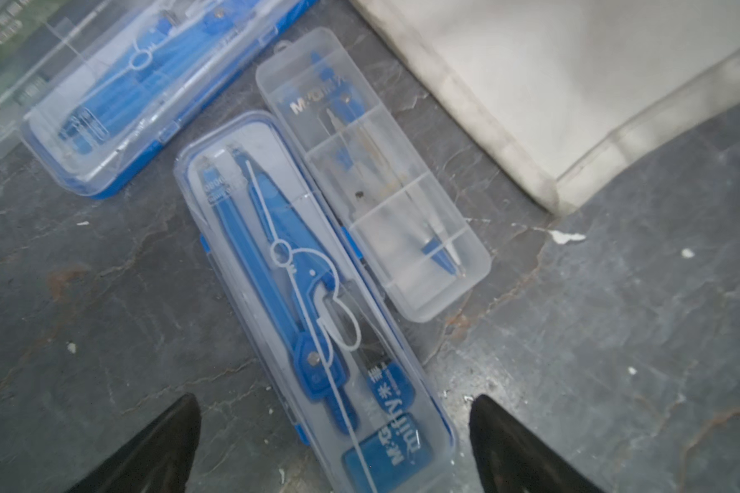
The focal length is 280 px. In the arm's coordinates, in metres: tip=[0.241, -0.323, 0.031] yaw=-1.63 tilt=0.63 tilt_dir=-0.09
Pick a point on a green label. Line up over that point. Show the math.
Green label: pixel (8, 27)
Spot straight below the gripper: (336, 390)
Error right in the image ≈ -0.146 m
Error up in the image ≈ 0.147 m
Image right, in the arm's axes = (cos(yaw), sin(yaw)) = (cos(-1.63), sin(-1.63)) = (-0.059, -0.998)
Image up, in the arm's axes = (-sin(yaw), cos(yaw)) = (0.998, -0.059)
Move = error right × image right + error up × image up = -0.146 × (-0.059, -0.998) + 0.147 × (0.998, -0.059) = (0.155, 0.137) m
New position = tip + move = (0.241, -0.323) + (0.155, 0.137) = (0.396, -0.186) m
Distance to move = √(0.155² + 0.137²) = 0.207 m
Lined up before moving (within 0.02 m)? 0.207 ≥ 0.02, so no
